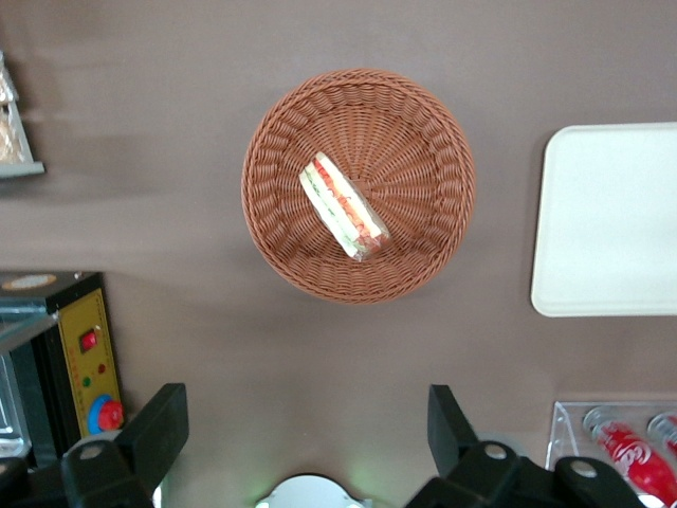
Q1. What's the left-right, up-down, front-back correction to get the jaws on the sandwich located at (x=344, y=207), in millimeters? Count left and down and forward as positive.
A1. (-17, -58, 334)

Q2. Tell me the horizontal and vertical moves to align the end effector with the reddish-brown wicker basket located at (x=277, y=159). I need it in millimeters. Use signs: + is left and down.
A2. (70, -120)

Q3. how far do I still have to push forward to be even with the reddish-brown wicker basket located at (x=277, y=159)
I need it in millimeters.
A3. 409

